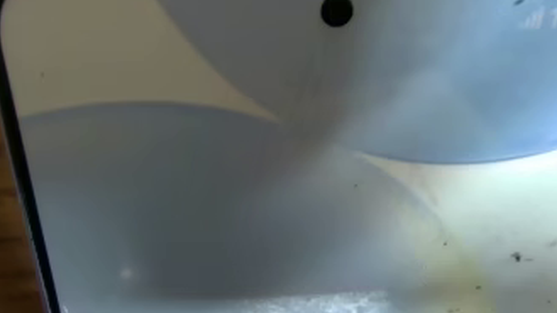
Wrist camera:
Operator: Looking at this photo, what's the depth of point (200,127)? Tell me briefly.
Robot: The distance from the camera to point (200,127) is 71 mm.
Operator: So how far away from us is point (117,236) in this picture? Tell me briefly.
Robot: In this image, the depth of point (117,236) is roughly 77 mm.
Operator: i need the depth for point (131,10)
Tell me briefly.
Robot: Point (131,10) lies at roughly 66 mm from the camera.
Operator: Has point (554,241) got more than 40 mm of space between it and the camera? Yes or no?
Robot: Yes.
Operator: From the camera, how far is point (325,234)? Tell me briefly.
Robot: The camera is separated from point (325,234) by 77 mm.
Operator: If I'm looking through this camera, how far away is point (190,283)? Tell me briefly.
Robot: From the viewpoint of this photo, point (190,283) is 80 mm away.
